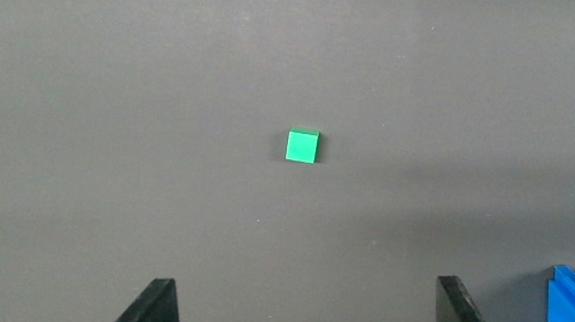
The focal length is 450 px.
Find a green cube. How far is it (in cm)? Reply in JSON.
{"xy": [303, 140], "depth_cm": 54.9}
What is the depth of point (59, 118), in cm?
58.8
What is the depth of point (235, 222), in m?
0.604
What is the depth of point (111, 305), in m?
0.630
